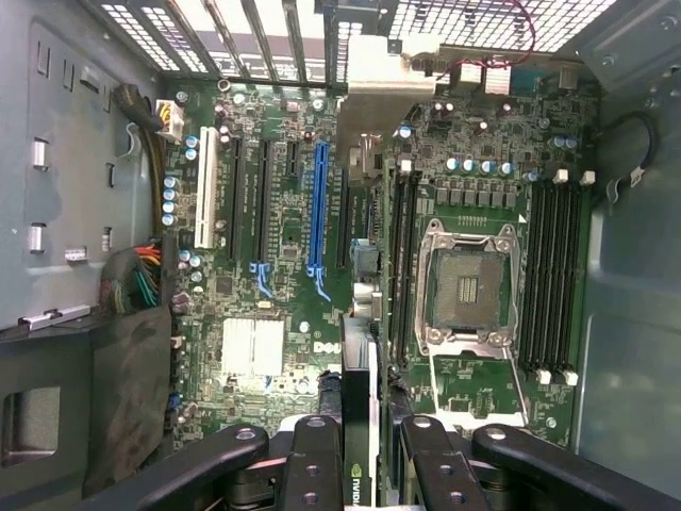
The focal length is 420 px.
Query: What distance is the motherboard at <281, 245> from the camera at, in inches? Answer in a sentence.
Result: The motherboard at <281, 245> sits about 12.3 in away.
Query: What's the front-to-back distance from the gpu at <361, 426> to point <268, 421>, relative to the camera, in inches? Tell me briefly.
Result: By about 7.4 in.
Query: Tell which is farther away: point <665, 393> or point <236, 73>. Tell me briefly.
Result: Looks like point <236, 73>.
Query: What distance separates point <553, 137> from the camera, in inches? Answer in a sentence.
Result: Point <553, 137> sits about 12.2 in away.
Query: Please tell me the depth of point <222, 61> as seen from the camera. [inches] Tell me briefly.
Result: 10.9 in.
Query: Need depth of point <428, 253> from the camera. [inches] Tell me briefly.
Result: About 12.3 in.
